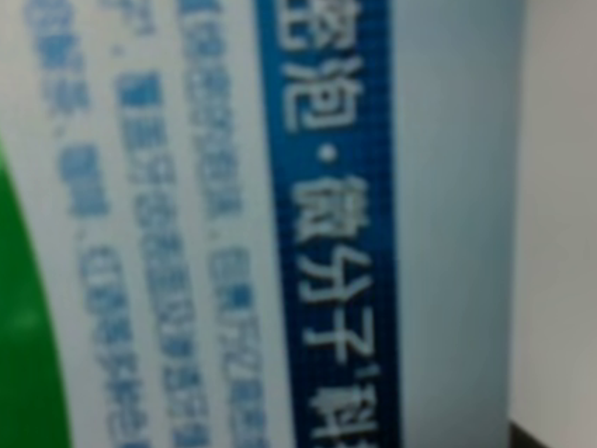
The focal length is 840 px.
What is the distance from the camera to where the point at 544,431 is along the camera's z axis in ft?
1.208

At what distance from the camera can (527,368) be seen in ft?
1.272

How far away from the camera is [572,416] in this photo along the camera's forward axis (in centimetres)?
36.2

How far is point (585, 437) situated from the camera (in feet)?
1.164
